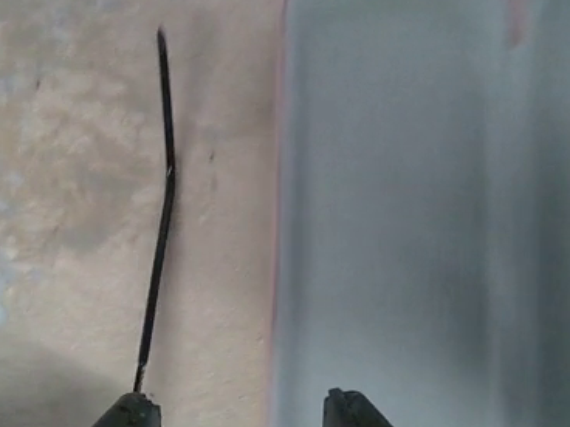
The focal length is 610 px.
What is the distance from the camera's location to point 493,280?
18.5cm

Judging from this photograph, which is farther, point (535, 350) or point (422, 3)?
point (422, 3)

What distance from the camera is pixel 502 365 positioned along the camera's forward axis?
0.181 metres

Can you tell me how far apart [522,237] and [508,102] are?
0.140 feet

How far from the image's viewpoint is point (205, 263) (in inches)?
7.32

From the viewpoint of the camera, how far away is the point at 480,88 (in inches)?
7.71

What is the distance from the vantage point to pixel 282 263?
18.6cm

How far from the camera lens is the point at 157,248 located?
185 mm

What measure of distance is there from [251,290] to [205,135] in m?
0.051

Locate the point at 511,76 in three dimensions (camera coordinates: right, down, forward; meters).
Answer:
(0.071, -0.043, 0.197)

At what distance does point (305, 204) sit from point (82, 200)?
71 mm

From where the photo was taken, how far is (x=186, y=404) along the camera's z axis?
17.9 cm

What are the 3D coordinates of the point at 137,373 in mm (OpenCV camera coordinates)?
(-45, 48, 179)

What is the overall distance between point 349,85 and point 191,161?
56 mm

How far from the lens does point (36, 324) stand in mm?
182

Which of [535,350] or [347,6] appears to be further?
[347,6]

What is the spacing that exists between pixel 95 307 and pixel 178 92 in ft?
0.241

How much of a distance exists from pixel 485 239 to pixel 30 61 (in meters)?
0.157

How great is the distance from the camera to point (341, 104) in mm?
195

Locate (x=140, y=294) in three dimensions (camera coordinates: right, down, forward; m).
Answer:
(-0.045, 0.025, 0.184)
